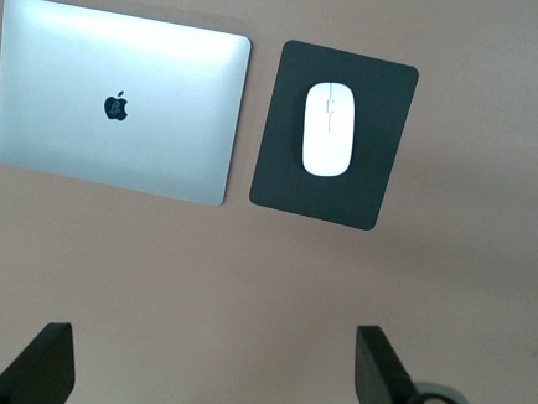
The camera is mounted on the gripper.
| fingertip-to-white mouse seen at (330,108) distance | 0.432m |
